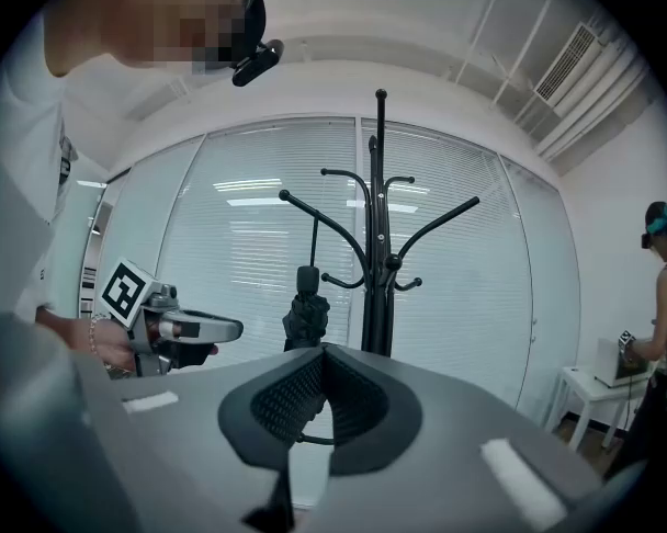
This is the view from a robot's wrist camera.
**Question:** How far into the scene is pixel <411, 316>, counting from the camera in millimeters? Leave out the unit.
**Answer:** 754

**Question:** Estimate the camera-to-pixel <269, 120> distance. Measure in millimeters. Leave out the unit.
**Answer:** 1007

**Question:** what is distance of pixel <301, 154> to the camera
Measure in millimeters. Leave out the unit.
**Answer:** 948

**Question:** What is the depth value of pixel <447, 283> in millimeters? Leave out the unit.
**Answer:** 786

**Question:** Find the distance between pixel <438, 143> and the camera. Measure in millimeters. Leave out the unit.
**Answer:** 986

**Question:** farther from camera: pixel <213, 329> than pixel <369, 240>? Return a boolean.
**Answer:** false

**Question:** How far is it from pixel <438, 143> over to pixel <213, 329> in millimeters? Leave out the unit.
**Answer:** 1627

